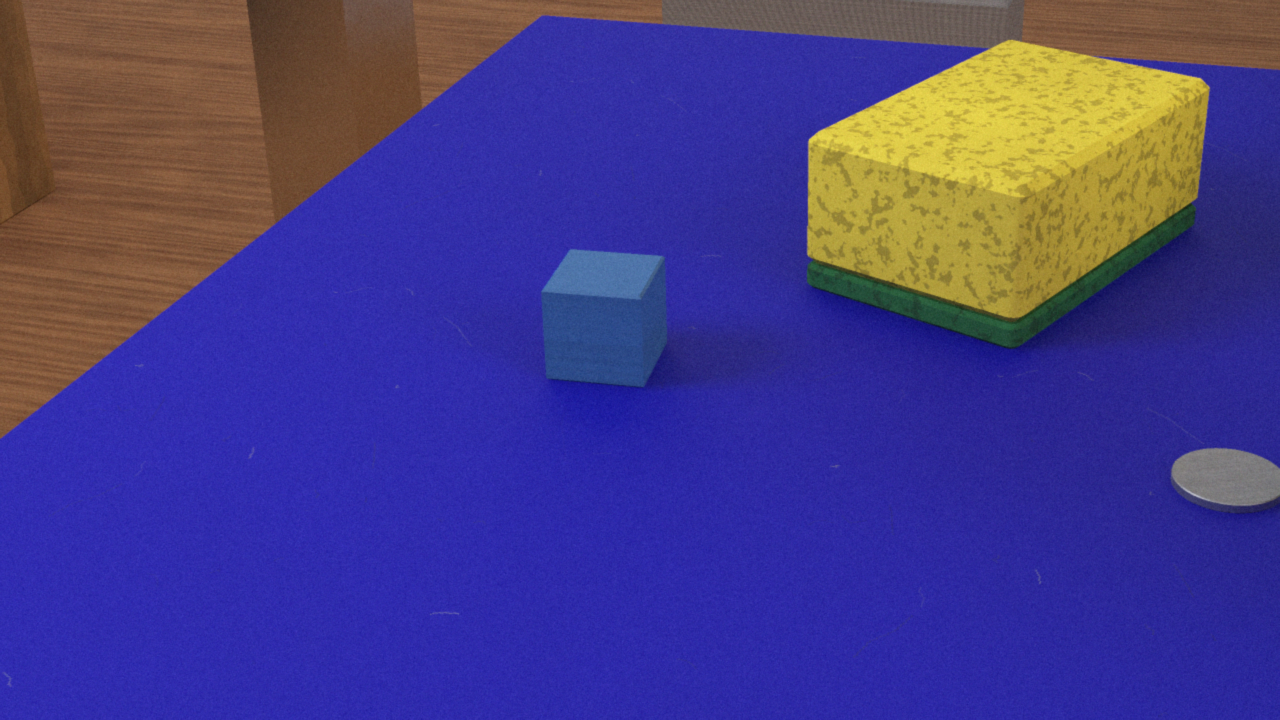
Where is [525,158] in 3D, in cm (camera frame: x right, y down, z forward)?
(-3.2, -5.6, 52.1)

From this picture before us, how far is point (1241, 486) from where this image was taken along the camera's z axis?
353 millimetres

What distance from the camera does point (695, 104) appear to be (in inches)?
21.88

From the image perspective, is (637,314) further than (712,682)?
Yes

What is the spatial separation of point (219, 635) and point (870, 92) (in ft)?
0.99

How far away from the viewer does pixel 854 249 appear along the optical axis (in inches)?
16.81

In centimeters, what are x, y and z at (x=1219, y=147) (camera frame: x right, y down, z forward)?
(15.7, -5.8, 51.3)

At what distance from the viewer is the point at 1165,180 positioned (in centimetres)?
44.4

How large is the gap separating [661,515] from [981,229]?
0.332 ft

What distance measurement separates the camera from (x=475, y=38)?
2.72 metres

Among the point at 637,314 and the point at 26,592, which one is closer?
the point at 26,592

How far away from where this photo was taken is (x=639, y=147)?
52.6 cm

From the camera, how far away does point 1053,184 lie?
0.40 metres

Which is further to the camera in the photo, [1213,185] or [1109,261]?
[1213,185]

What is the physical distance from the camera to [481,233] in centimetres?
47.5

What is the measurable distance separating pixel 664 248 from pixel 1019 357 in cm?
9.8

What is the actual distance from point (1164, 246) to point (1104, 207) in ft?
0.14
